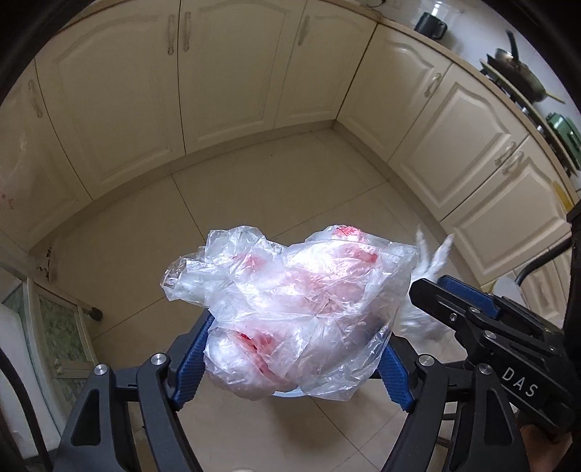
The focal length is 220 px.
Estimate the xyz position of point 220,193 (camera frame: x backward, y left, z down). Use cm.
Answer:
(-88.1, 29.0, -24.7)

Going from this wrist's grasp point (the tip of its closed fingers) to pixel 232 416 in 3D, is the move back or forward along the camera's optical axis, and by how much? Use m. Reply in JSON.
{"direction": "forward", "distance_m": 0.422}

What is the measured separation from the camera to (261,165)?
994 millimetres

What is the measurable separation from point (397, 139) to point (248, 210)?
2.678 ft

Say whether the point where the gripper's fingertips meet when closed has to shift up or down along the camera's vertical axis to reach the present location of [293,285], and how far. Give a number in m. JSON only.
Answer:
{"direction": "up", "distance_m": 0.021}

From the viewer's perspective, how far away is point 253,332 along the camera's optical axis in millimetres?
91

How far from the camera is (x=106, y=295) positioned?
61.0 centimetres

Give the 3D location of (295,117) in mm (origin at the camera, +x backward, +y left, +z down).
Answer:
(-1019, -19, -693)

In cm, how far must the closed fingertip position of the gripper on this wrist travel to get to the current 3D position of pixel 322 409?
67.8

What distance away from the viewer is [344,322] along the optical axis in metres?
0.091

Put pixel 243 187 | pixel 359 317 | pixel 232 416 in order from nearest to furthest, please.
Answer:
pixel 359 317 → pixel 232 416 → pixel 243 187

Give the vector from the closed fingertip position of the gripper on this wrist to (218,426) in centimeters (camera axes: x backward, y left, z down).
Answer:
(-39.6, 22.3, 48.7)

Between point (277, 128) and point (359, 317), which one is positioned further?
point (277, 128)

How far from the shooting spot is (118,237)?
70.5 cm

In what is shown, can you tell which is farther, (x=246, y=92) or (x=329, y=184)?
(x=329, y=184)

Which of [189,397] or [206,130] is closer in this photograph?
[189,397]

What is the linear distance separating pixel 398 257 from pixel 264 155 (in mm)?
1059

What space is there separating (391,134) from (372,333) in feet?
3.927

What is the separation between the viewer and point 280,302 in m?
0.097

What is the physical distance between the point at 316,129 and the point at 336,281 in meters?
1.327

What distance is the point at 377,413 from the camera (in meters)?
0.634

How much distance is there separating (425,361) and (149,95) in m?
0.844

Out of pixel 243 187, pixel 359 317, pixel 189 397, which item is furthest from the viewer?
pixel 243 187

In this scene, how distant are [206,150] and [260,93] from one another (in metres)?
0.345

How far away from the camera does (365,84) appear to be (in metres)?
0.908

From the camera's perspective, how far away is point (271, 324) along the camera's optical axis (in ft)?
0.304

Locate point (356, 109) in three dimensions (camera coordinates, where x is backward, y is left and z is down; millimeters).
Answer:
(-1058, -359, -806)
